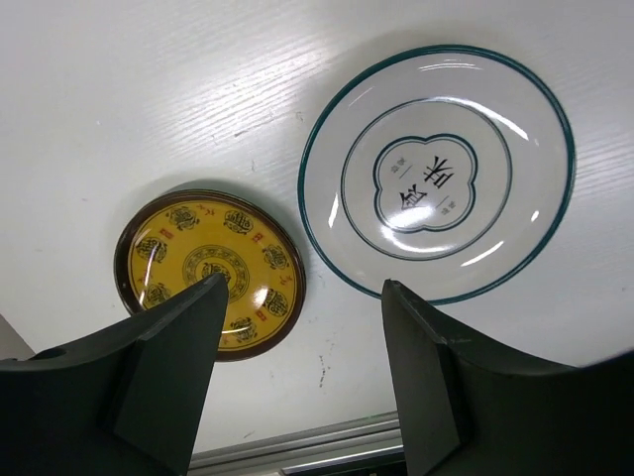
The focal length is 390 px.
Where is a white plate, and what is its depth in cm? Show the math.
Pixel: (434, 187)
Endpoints: (303, 155), (571, 190)
Span in the image = √((571 - 303)² + (190 - 155)²) = 270 px
Real span ≈ 17.8 cm
Depth = focal length · real span / span in the image = 390 · 17.8 / 270 = 25.7 cm
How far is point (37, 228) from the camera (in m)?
0.32
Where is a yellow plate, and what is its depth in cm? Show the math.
Pixel: (190, 235)
Endpoints: (128, 224), (297, 315)
Span in the image = √((297 - 128)² + (315 - 224)²) = 192 px
Real span ≈ 14.6 cm
Depth = focal length · real span / span in the image = 390 · 14.6 / 192 = 29.7 cm
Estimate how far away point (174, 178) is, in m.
0.29
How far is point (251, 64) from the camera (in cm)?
25.3
